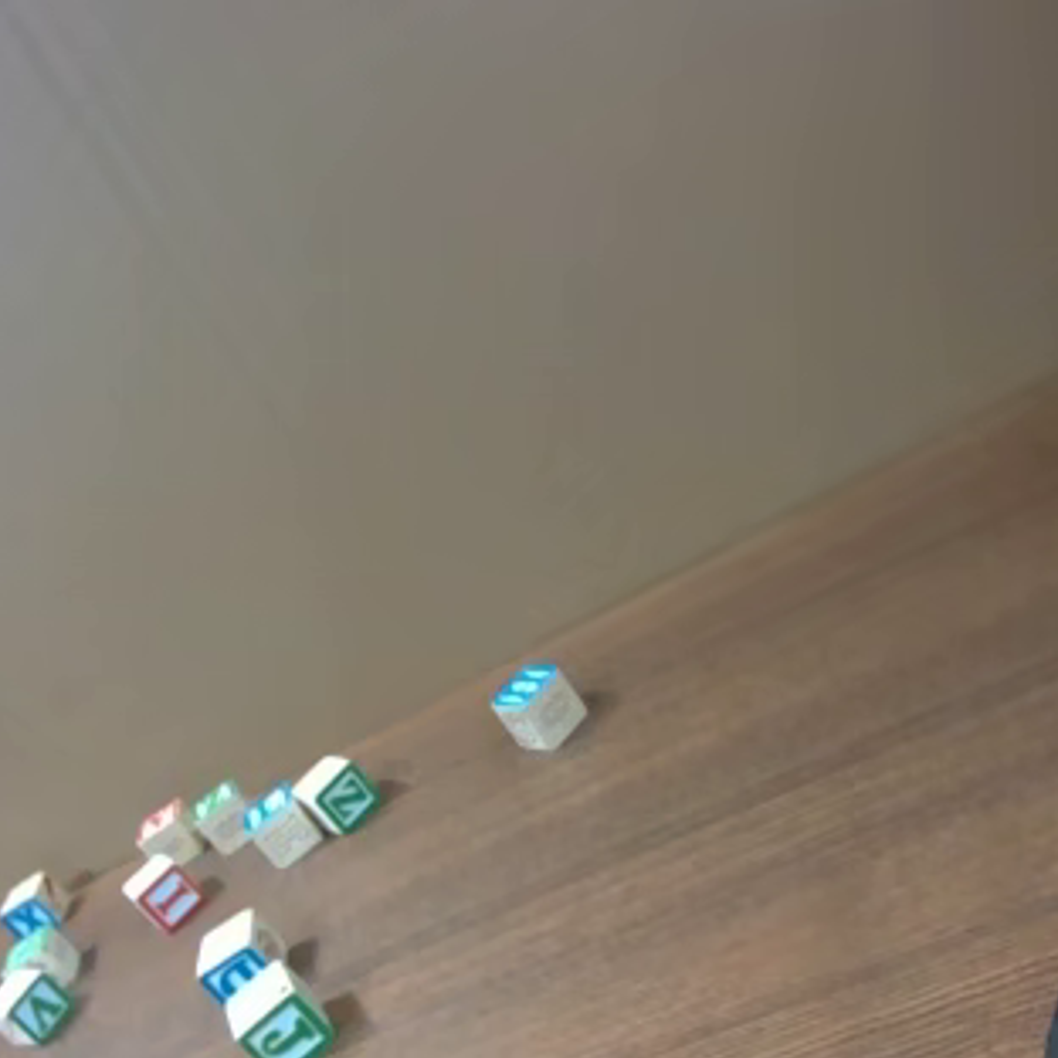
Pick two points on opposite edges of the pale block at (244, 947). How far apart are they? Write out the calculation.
Real size ≈ 3.6 cm
Endpoints: (201, 978), (270, 929)
Size in pixels = sqrt((270 - 201)^2 + (978 - 929)^2) = 85 px
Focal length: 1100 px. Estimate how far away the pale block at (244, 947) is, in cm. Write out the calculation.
Depth = focal length * real size / size in pixels = 1100 * 3.6 / 85 = 46.6 cm
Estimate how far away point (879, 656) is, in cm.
45.3
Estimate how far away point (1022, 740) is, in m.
0.366
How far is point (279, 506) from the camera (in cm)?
63.4
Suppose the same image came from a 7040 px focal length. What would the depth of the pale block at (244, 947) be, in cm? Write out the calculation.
Depth = focal length * real size / size in pixels = 7040 * 3.6 / 85 = 298.2 cm
